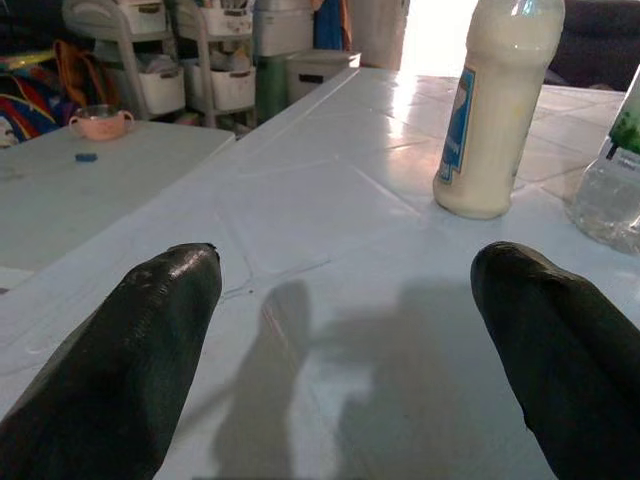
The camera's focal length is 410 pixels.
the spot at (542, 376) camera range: 7.3 cm
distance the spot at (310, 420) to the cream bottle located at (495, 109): 18.3 cm
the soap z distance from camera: Soap not visible
